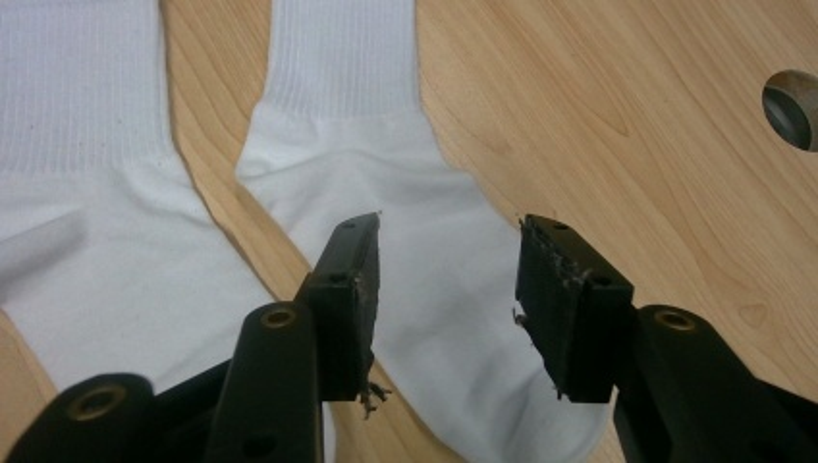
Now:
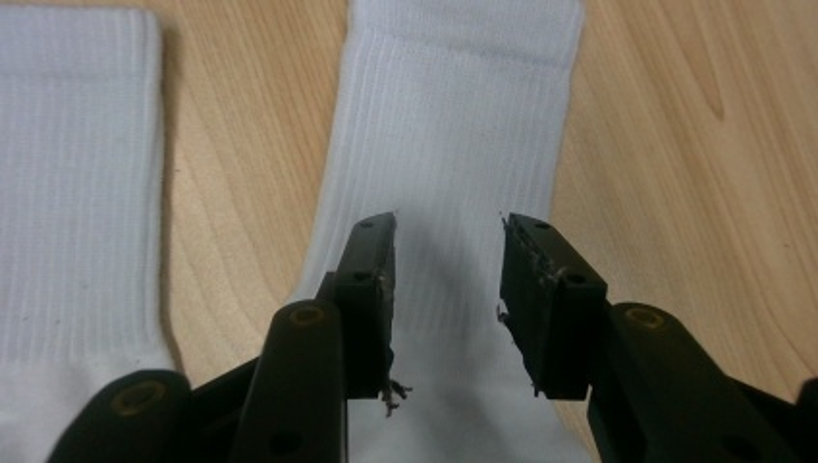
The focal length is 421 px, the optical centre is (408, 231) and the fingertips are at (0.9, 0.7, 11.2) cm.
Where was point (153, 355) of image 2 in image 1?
[170, 159]
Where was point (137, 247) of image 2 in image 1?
[152, 94]
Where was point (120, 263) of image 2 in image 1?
[142, 104]
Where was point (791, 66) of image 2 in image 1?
out of view
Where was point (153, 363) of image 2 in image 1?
[170, 164]
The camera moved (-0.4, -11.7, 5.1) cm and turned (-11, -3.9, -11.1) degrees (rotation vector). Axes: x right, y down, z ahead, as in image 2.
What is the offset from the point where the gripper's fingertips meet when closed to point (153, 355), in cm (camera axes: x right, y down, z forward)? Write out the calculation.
Match in image 1: (170, 159)
Lens distortion: small
Without the rotation = (170, 159) rotated by (11, 3.9, 11.1) degrees = (219, 32)
Disparity in y = 32 - 355 = -323 px
Pixels from centre = 32 - 231 = -199 px
Depth = (focal length * move down - pixels from centre * move ahead) / disparity = (421 * (-11.7) - (-199) * 5.1) / (-323) = (-4925.7 - (-1014.9)) / (-323) = -3910.8 / (-323) = 12.1 cm
Right of the camera = (x - centre x) * depth / focal length = (153 - 408) * 12.1 / 421 = -7.3 cm
Down from the camera = (y - centre y) * depth / focal length = (355 - 231) * 12.1 / 421 = 3.6 cm
From the fingertips = (right, down, depth) - fingertips = (-7.3, 3.6, 12.1) - (0.9, 0.7, 11.2) = (-8.2, 2.9, 0.9) cm
Would the fingertips close on that exact spot? no
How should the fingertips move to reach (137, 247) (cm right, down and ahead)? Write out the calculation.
Match in image 1: (152, 94)
Lens distortion: small
Without the rotation = (152, 94) rotated by (11, 3.9, 11.1) degrees = (208, -44)
Disparity in y = -44 - 247 = -291 px
Pixels from centre = -44 - 231 = -275 px
Depth = (focal length * move down - pixels from centre * move ahead) / disparity = (421 * (-11.7) - (-275) * 5.1) / (-291) = (-4925.7 - (-1402.5)) / (-291) = -3523.2 / (-291) = 12.1 cm
Right of the camera = (x - centre x) * depth / focal length = (137 - 408) * 12.1 / 421 = -7.8 cm
Down from the camera = (y - centre y) * depth / focal length = (247 - 231) * 12.1 / 421 = 0.5 cm
From the fingertips = (right, down, depth) - fingertips = (-7.8, 0.5, 12.1) - (0.9, 0.7, 11.2) = (-8.7, -0.2, 0.9) cm
Would the fingertips close on that exact spot? no
